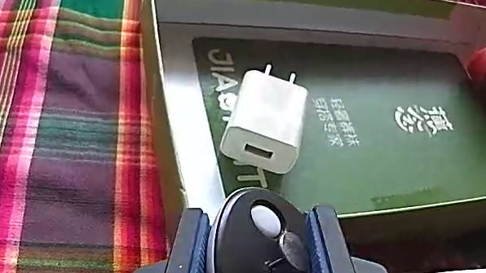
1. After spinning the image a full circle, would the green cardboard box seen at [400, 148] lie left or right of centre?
right
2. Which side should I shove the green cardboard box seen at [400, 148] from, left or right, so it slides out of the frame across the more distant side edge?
right
